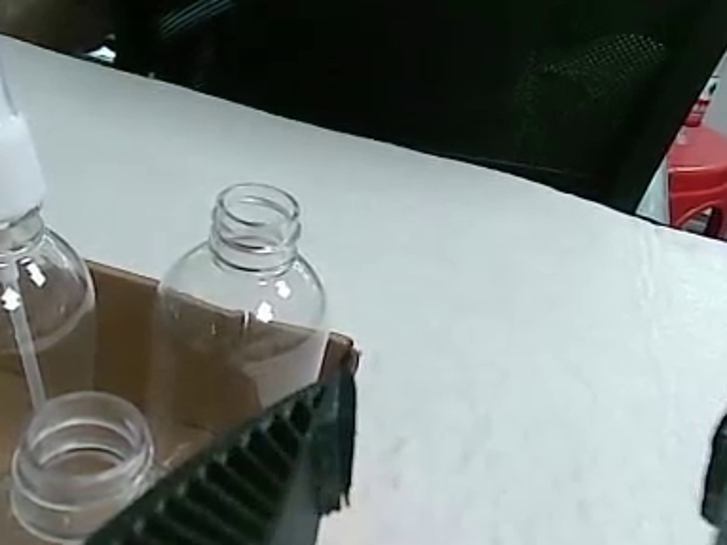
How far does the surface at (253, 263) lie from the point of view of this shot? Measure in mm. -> 185
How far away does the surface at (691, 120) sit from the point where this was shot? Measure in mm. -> 1416
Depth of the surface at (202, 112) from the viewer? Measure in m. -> 0.456
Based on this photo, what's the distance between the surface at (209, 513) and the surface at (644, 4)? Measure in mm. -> 500
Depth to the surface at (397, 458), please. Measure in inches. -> 11.4
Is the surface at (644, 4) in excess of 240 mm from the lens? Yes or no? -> yes
